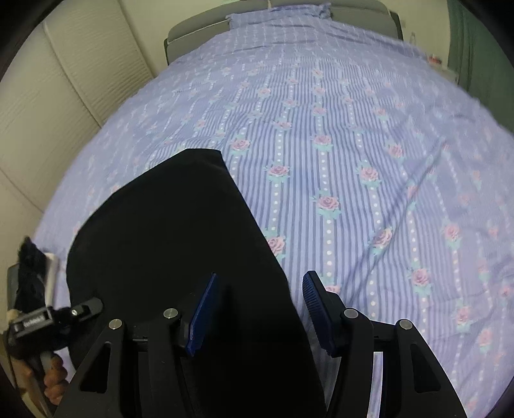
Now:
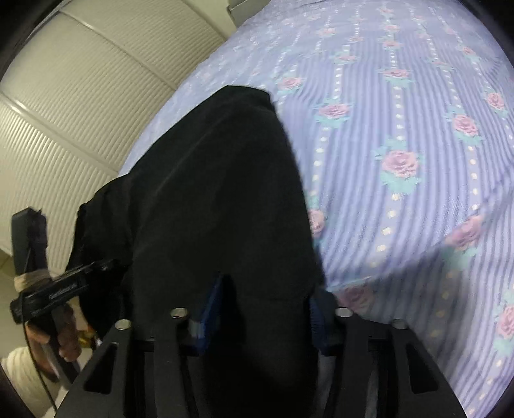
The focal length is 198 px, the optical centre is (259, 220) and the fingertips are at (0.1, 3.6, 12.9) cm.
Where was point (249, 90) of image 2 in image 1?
[205, 151]
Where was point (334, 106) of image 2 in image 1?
[279, 167]
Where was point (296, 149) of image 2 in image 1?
[257, 201]
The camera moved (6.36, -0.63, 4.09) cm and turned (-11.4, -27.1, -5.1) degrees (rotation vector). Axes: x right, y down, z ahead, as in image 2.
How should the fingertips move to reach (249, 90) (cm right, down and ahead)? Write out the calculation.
In image 1: (205, 151)
Lens distortion: large, but it has little effect on this depth
Without the rotation = (205, 151) rotated by (11.4, 27.1, 5.1) degrees = (309, 102)
Parallax in x = 309 - 249 = 60 px
Pixels from centre = 309 - 259 = 50 px
Depth = (focal length × move right - pixels from centre × move ahead) / parallax = (198 × 6.36 - 50 × 4.09) / 60 = (1259.28 - 204.5) / 60 = 1054.78 / 60 = 17.6 cm
Right of the camera ≈ -1.1 cm
Down from the camera ≈ -13.7 cm
From the fingertips = (right, down, depth) - fingertips = (-1.1, -13.7, 17.6) - (0.1, 3.6, 12.9) = (-1.2, -17.3, 4.7) cm
Would the fingertips close on that exact spot? no
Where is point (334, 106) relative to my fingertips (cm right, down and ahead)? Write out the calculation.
In image 1: (279, 167)
Lens distortion: too large to triangulate
Depth by eye ≈ 12.1 cm
Right of the camera ≈ 5.5 cm
Down from the camera ≈ -8.4 cm
From the fingertips = (right, down, depth) - fingertips = (5.5, -8.4, 12.1) - (0.1, 3.6, 12.9) = (5.4, -12.0, -0.8) cm
Would the fingertips close on that exact spot? no
